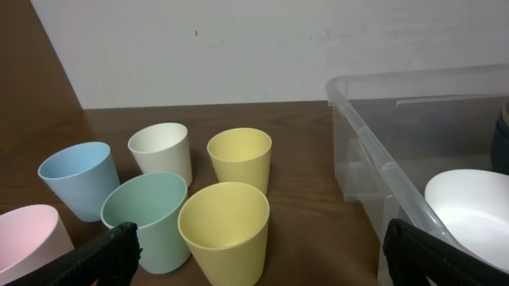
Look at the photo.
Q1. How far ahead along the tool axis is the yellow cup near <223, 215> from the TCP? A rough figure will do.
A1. 14 cm

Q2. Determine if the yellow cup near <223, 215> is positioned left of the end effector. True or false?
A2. true

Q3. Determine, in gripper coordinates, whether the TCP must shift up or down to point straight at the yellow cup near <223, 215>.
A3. down

